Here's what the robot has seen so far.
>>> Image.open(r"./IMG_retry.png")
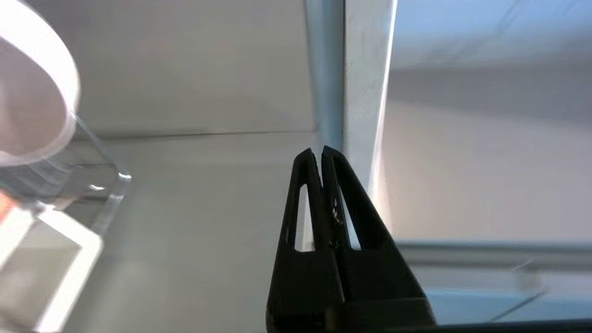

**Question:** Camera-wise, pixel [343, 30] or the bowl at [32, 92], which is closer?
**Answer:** The bowl at [32, 92] is the nearer one.

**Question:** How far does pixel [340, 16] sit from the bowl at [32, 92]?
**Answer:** I get 24 cm.

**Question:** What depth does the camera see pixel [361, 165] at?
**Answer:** About 40 cm from the camera.

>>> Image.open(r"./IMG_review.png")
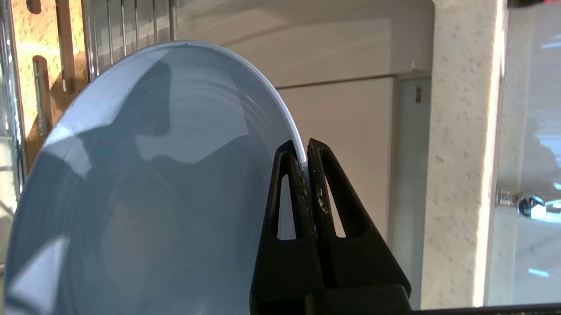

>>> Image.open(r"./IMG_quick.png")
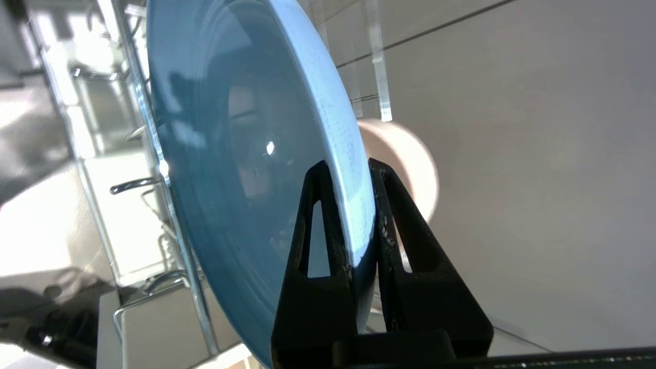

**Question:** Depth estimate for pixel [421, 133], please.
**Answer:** It's 35 cm away.

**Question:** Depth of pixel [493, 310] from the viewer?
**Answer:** Looks like 33 cm.

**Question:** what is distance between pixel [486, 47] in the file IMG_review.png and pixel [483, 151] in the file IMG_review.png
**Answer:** About 7 cm apart.

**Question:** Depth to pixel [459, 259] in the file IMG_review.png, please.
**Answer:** Around 22 cm.

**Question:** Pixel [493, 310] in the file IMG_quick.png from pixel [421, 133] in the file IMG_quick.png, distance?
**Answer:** About 19 cm, straight-line.

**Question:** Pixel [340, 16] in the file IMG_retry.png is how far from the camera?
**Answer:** Looks like 27 cm.

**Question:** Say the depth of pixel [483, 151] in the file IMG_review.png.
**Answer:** Maybe 20 cm.

